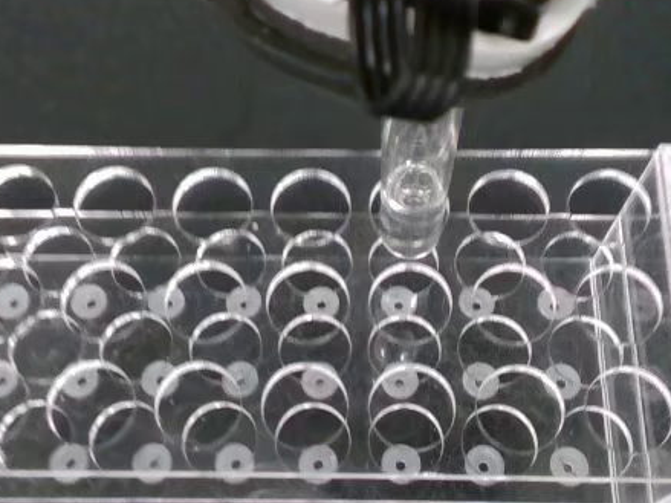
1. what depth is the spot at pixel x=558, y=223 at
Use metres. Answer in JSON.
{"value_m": 0.294}
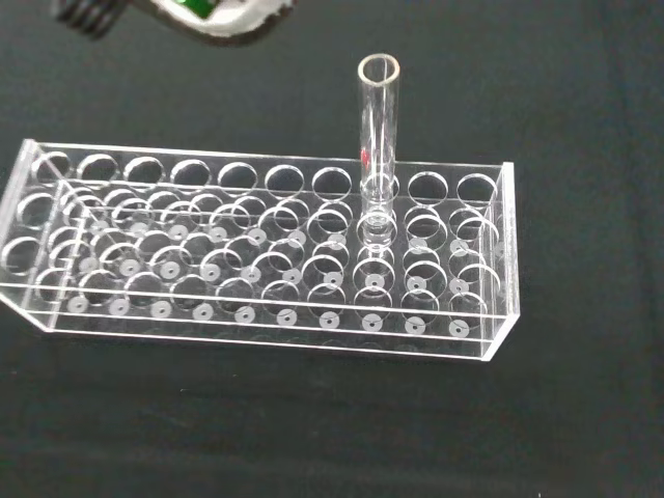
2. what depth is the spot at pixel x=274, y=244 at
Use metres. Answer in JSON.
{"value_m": 0.378}
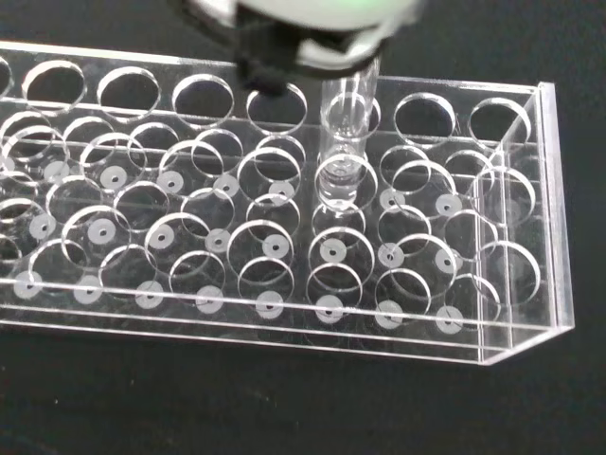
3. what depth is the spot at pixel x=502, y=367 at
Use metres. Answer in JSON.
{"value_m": 0.230}
